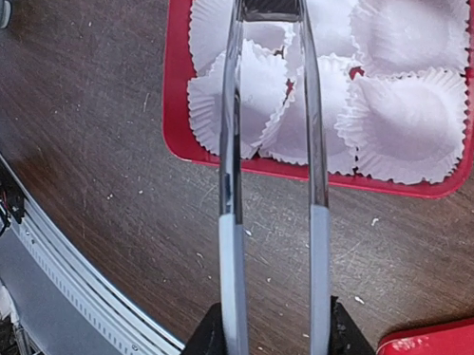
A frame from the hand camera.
Tell me the horizontal and vertical moves to align the end effector with the red box at (180, 140).
A) 2.6 inches to the right; 0.2 inches up
B) 2.6 inches to the left; 0.2 inches up
Answer: B)
By how much should the gripper move forward to bring its tips level with the red box at (180, 140)?
A) 5.3 inches
B) 18.0 inches
C) 2.8 inches
D) 9.7 inches
Answer: A)
